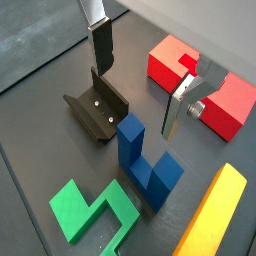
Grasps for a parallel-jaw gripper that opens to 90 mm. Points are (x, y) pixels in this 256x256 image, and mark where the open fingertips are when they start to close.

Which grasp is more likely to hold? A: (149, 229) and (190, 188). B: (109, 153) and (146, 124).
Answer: B

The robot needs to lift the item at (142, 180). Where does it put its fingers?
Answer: [[155, 147], [168, 222]]

